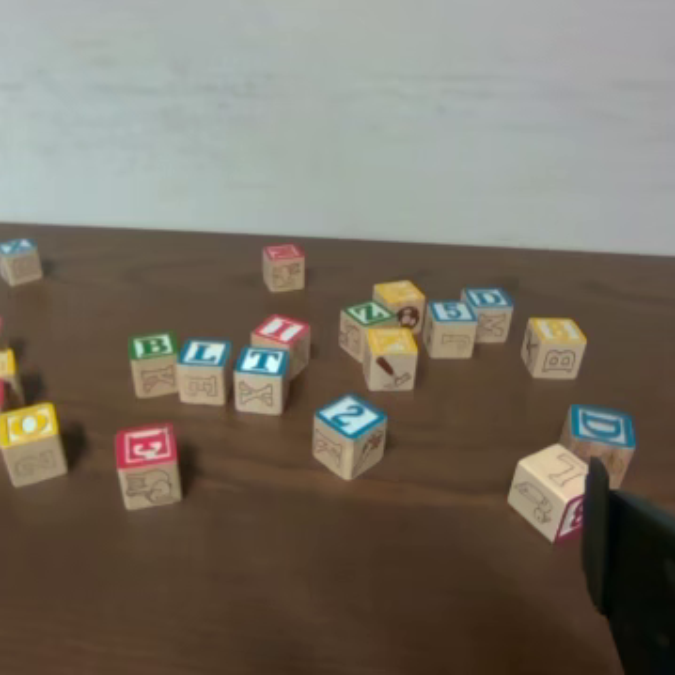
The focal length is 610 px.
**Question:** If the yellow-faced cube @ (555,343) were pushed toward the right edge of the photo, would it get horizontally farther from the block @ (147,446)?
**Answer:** yes

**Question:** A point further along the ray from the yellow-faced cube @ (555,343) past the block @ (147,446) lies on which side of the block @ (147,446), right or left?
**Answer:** left

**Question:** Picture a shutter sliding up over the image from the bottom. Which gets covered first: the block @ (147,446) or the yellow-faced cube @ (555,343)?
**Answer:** the block

